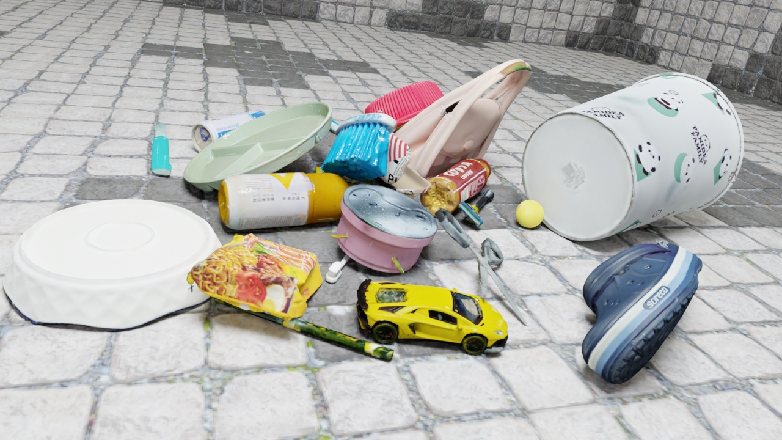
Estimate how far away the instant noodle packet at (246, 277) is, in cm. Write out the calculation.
Edges: (198, 262), (310, 297)
Real size across the view: about 11.7 cm
Apparent size = sqrt((310 - 198)^2 + (297 - 262)^2) = 117 px
Focal length: about 560 px
Depth = focal length * real size / apparent size = 560 * 11.7 / 117 = 56.0 cm
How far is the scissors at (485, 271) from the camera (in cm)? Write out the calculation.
Edges: (439, 210), (525, 324)
Real size across the view: about 16.6 cm
Apparent size = sqrt((525 - 439)^2 + (324 - 210)^2) = 143 px
Depth = focal length * real size / apparent size = 560 * 16.6 / 143 = 65.0 cm
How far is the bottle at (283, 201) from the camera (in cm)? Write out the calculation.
Edges: (217, 195), (348, 186)
Real size across the view: about 16.8 cm
Apparent size = sqrt((348 - 217)^2 + (195 - 186)^2) = 131 px
Depth = focal length * real size / apparent size = 560 * 16.8 / 131 = 71.8 cm
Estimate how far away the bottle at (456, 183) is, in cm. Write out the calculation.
Edges: (426, 207), (486, 161)
Real size across the view: about 11.7 cm
Apparent size = sqrt((486 - 426)^2 + (207 - 161)^2) = 76 px
Depth = focal length * real size / apparent size = 560 * 11.7 / 76 = 86.2 cm
